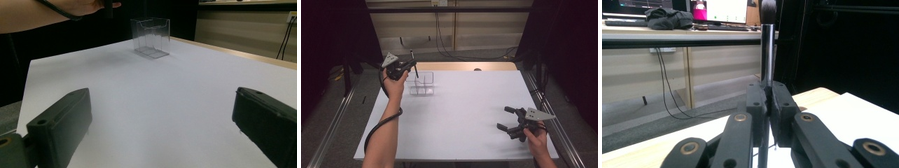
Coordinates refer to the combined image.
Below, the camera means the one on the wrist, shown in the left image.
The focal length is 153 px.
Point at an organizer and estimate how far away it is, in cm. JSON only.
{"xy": [151, 34], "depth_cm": 41.0}
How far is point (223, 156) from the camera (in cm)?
16.5
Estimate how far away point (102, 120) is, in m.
0.235
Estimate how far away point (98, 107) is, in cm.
26.4
